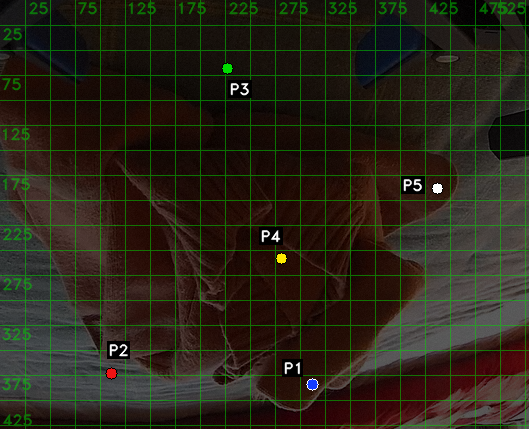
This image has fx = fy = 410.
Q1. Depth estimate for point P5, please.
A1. Close to 26cm.

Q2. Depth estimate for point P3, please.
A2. Roughly 21cm.

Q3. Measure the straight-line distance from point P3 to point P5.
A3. I'd say 15cm.

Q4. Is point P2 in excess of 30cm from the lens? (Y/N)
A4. Y

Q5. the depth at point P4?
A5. Estimated at 21cm.

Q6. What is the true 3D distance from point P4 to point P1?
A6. 7cm

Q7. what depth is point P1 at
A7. Estimated at 22cm.

